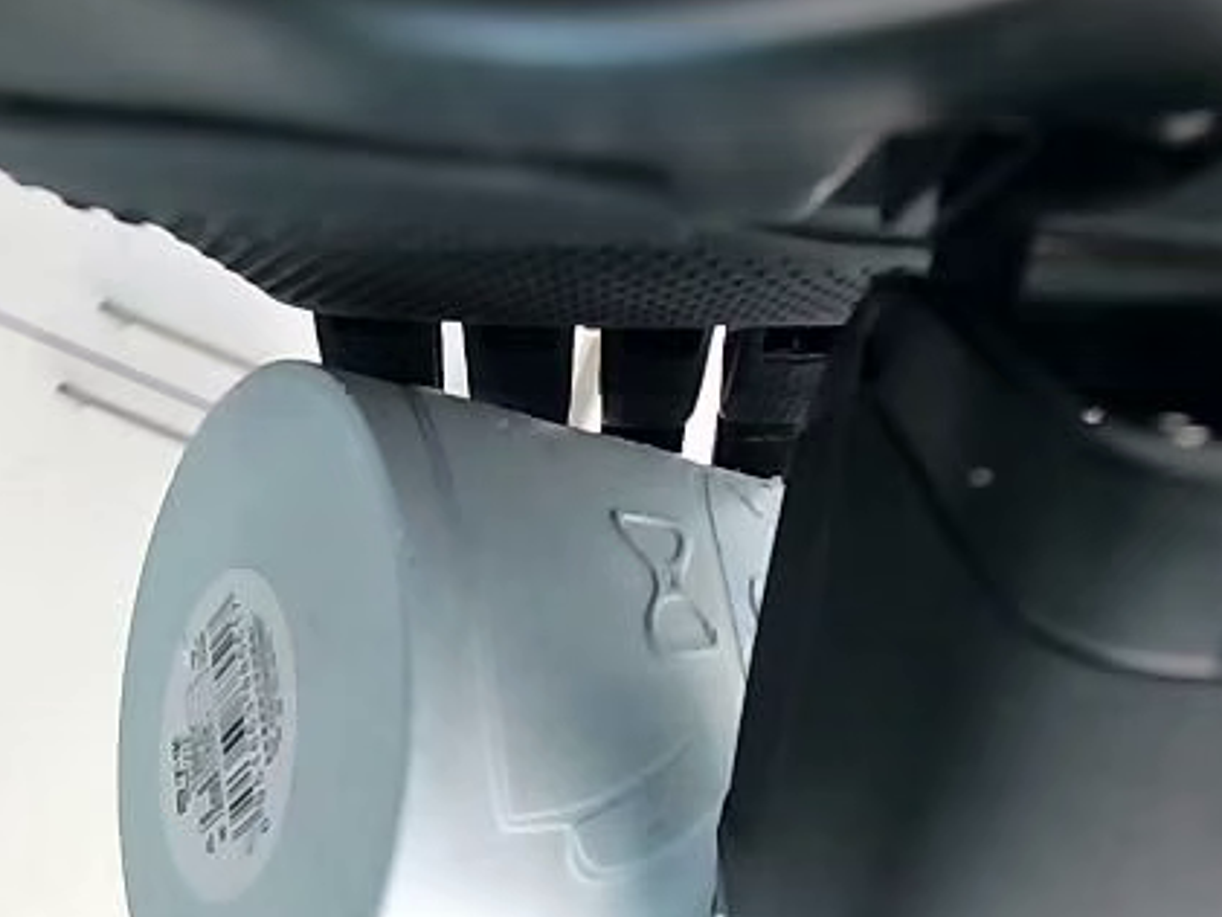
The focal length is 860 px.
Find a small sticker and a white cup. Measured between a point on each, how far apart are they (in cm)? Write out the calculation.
Small sticker: pixel (227, 715), depth ≈ 9.4 cm
White cup: pixel (442, 636), depth ≈ 7.4 cm
Difference in the image plane ≈ 2.9 cm
Depth difference = 9.4 - 7.4 = 2.0 cm
Total distance = sqrt(difference in the image plane^2 + depth difference^2) = sqrt(2.9^2 + 2.0^2) = 3.5 cm
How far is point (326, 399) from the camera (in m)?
0.09
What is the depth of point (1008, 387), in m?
0.04
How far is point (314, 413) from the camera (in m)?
0.09
